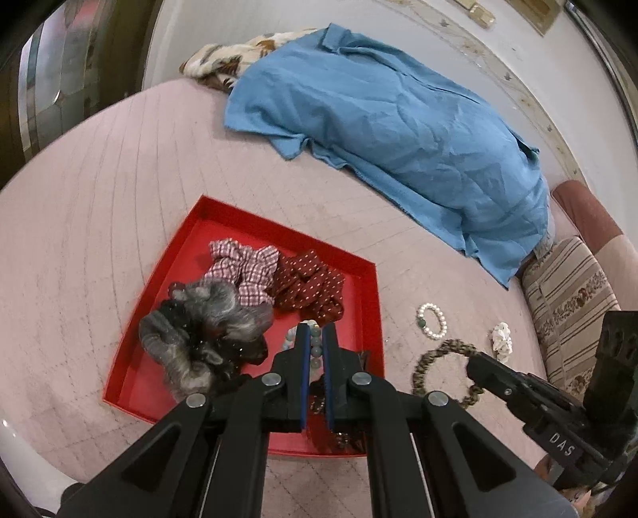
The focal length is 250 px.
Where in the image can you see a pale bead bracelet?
(314, 349)

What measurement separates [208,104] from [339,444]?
0.66 metres

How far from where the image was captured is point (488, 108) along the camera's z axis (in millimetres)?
520

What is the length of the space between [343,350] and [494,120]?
2.745 ft

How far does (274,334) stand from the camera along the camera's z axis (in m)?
0.23

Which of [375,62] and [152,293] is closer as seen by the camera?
[152,293]

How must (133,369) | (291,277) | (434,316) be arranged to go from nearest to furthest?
(133,369) → (291,277) → (434,316)

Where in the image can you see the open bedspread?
(99, 199)

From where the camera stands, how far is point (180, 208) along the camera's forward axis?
268 mm

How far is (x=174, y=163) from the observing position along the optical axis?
30.8 centimetres

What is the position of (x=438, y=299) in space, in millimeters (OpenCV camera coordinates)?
(217, 57, 399)

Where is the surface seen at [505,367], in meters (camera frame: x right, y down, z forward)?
(0.133, 0.070, 0.123)

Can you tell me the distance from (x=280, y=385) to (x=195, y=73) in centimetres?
76.3

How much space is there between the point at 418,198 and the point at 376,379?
55.6 centimetres

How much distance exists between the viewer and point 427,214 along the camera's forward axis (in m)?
0.55

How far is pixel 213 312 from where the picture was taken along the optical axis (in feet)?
0.53

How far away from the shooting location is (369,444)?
54 millimetres

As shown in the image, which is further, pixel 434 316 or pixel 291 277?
pixel 434 316

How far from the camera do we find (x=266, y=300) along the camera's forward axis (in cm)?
21.9
